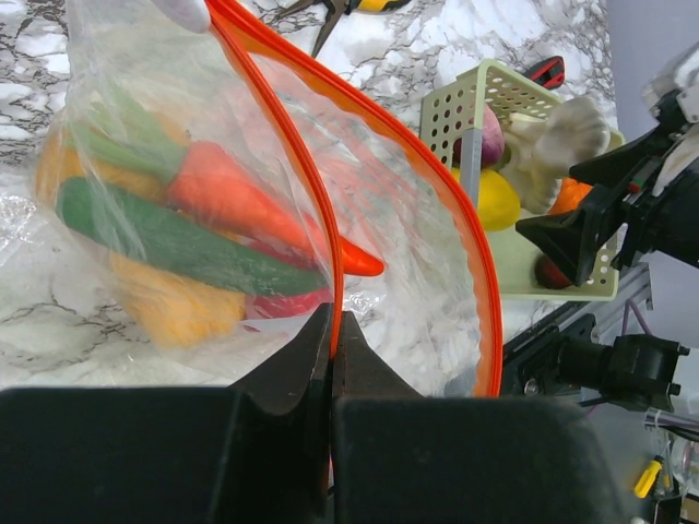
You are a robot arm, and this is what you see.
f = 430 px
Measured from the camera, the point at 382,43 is 406 mm away.
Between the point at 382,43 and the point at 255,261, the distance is 280 mm.
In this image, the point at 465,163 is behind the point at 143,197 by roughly 126 mm.
